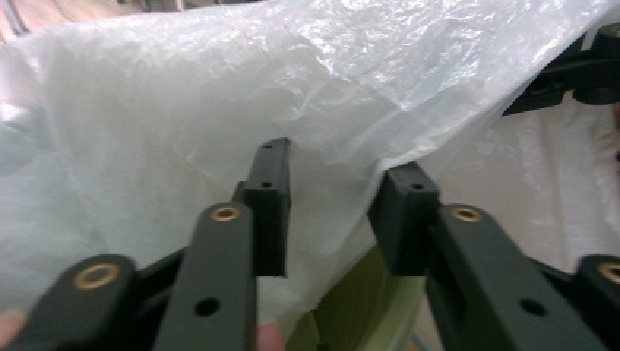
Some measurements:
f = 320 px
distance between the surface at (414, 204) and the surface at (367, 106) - 4.4 centimeters
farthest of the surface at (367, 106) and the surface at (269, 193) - the surface at (367, 106)
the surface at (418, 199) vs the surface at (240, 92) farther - the surface at (240, 92)
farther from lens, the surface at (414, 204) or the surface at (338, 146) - the surface at (338, 146)
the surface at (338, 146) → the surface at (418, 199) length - 4.2 centimeters
